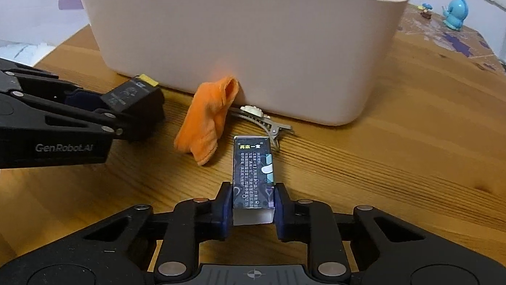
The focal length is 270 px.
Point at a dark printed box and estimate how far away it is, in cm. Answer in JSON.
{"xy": [253, 173], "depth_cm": 14.3}
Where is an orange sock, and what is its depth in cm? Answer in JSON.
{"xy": [210, 117], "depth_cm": 19.2}
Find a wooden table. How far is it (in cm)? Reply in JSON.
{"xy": [419, 134], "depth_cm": 22.5}
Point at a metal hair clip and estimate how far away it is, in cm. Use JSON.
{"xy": [266, 121], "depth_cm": 21.1}
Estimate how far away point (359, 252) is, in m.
0.080
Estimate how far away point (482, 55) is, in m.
0.363
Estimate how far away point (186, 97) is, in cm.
25.2
